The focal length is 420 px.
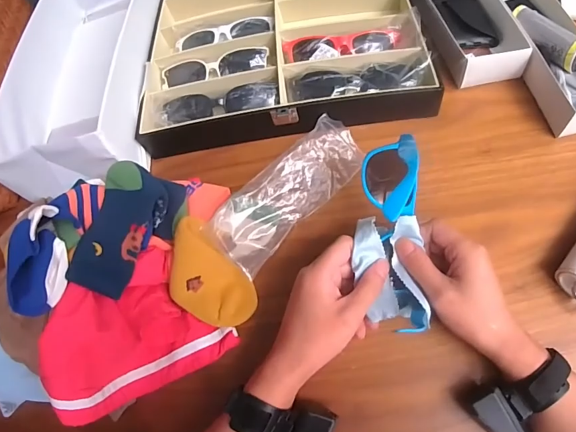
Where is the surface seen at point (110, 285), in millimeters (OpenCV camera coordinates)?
(-158, 61, 340)

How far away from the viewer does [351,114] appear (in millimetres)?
425

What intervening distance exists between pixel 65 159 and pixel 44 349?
20.0 cm

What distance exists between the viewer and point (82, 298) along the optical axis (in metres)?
0.335

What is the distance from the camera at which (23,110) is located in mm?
489

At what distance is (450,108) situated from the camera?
449mm

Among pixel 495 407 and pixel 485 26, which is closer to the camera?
pixel 495 407

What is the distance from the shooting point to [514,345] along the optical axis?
0.935ft

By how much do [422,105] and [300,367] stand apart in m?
0.292

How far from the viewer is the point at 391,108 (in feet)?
1.375

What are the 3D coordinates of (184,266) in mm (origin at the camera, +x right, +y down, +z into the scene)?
(-98, 47, 380)

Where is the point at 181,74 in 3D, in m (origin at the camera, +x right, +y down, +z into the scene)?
(-0.140, -0.182, 0.500)

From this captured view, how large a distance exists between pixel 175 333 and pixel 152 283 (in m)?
0.056

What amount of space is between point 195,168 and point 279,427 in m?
0.291

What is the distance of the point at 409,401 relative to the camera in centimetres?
34.0

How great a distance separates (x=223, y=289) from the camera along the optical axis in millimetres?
392

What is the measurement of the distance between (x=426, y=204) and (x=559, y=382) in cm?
21.9

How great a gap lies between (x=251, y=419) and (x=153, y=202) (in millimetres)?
206

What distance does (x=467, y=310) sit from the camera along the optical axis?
0.297m
